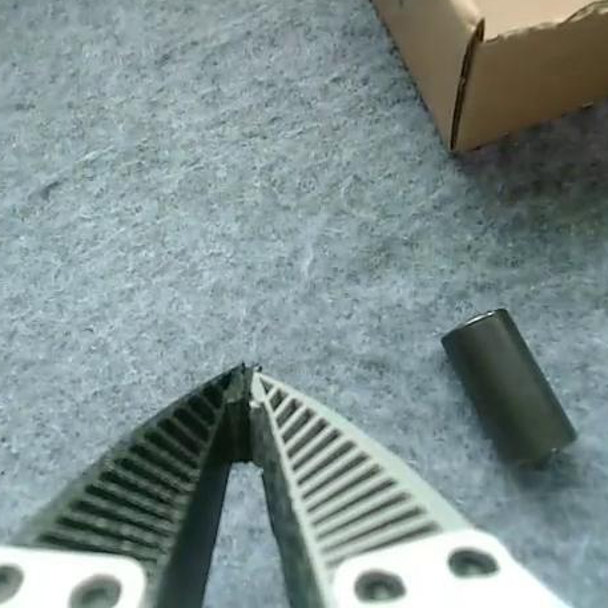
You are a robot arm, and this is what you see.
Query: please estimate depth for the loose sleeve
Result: Roughly 0.137 m.
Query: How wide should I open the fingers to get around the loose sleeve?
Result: Somewhere near 0.017 m.
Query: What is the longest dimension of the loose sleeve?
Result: Roughly 0.034 m.
